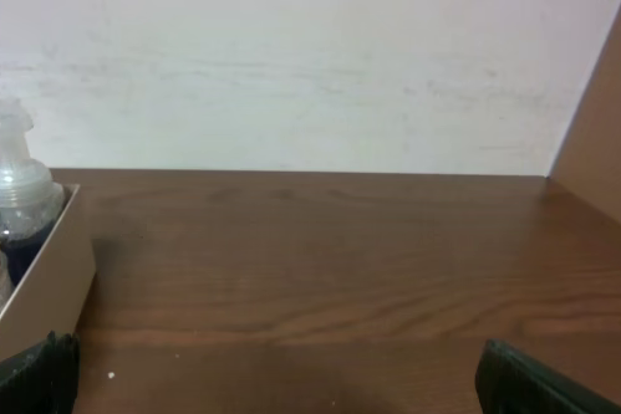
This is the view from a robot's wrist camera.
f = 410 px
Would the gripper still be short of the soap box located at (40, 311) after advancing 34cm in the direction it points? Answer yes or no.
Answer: no
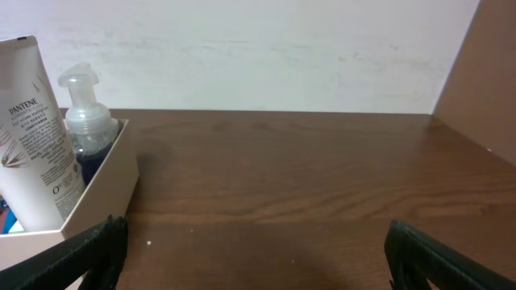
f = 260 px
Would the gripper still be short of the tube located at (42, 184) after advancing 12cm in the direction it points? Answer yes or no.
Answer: no
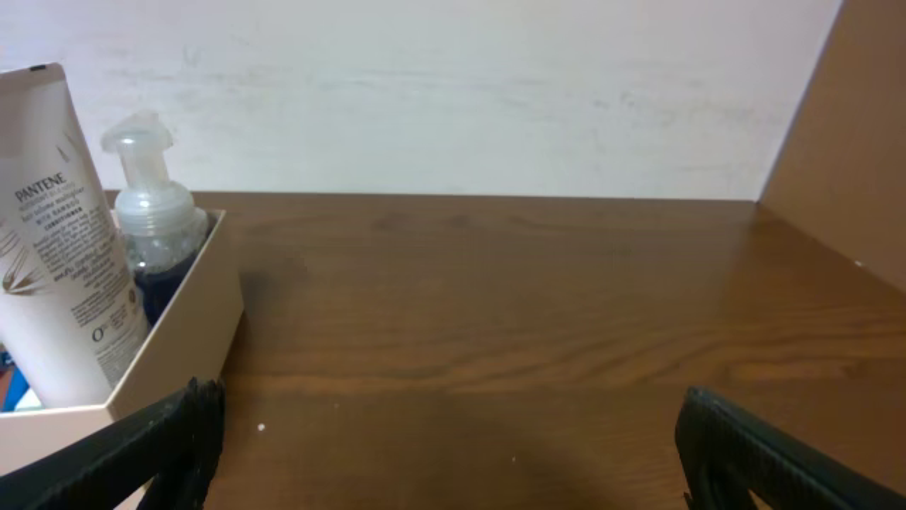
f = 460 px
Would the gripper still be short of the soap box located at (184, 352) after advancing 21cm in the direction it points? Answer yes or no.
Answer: no
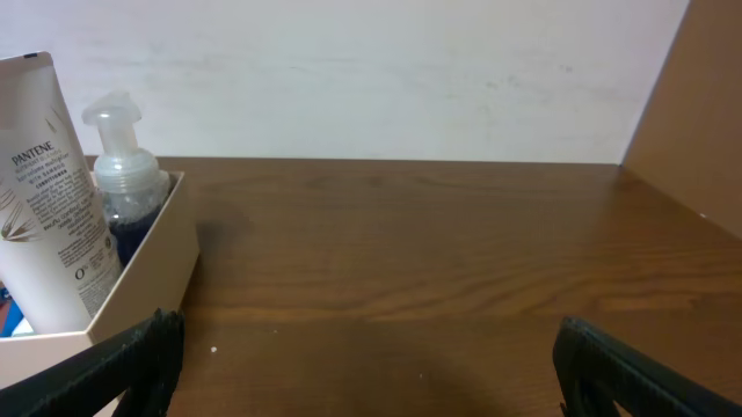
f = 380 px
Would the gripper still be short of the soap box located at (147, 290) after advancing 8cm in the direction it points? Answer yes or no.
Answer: yes
